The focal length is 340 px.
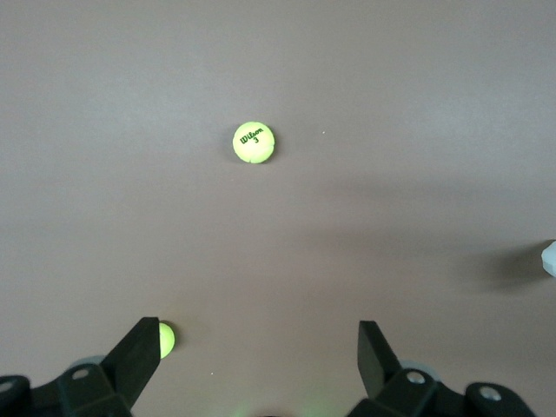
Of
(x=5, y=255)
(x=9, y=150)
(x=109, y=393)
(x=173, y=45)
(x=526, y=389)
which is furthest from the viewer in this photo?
(x=526, y=389)

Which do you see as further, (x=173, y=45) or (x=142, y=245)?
(x=142, y=245)

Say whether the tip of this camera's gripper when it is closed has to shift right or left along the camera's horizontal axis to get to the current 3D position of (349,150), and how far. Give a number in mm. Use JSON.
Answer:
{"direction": "right", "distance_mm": 133}

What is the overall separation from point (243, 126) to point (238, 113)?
5.6cm

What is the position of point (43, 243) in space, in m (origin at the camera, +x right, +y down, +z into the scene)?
(-0.451, 0.060, 0.636)

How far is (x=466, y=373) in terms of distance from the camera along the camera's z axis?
68.5cm

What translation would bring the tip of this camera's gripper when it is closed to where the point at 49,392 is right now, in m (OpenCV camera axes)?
(-0.064, -0.005, -0.057)

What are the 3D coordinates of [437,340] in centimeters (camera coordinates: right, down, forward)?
(31.5, 25.9, 67.1)

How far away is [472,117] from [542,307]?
401 millimetres

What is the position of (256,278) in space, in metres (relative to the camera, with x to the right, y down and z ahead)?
(-0.046, 0.127, 0.647)

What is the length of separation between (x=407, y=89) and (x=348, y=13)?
0.161 m

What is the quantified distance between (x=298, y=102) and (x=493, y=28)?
34.7 cm

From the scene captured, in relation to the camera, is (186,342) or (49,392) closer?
(49,392)

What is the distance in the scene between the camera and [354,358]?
2.226 feet

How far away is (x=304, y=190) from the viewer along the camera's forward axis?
61.3 cm

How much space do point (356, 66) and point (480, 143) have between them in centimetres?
26.1

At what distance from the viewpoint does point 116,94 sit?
58.2 cm

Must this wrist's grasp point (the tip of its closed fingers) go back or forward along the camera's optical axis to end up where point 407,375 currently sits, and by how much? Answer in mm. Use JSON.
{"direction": "back", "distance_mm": 57}

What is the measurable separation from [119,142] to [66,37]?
18.8cm

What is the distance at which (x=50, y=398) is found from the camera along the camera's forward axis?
0.103m

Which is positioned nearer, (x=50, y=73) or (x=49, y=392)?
(x=49, y=392)

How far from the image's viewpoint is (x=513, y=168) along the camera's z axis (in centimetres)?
60.3

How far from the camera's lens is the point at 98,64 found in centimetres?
57.2

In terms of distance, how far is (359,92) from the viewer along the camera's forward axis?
1.901 feet

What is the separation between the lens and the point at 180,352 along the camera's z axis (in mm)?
680

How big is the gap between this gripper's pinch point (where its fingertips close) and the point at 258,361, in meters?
0.573

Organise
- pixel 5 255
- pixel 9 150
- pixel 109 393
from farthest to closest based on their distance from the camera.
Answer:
pixel 5 255 → pixel 9 150 → pixel 109 393
